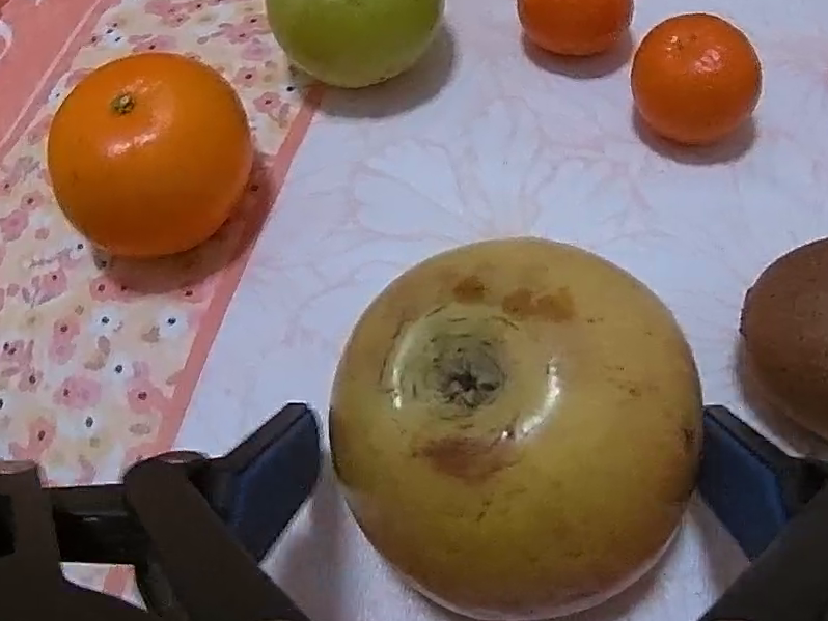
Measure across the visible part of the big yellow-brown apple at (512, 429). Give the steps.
Actual size ≈ 6.1 cm
Edge pixels: (330, 429), (701, 429)
Size in pixels = 701 − 330 = 371 px
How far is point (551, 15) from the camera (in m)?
0.225
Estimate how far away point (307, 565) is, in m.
0.155
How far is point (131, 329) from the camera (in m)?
0.190
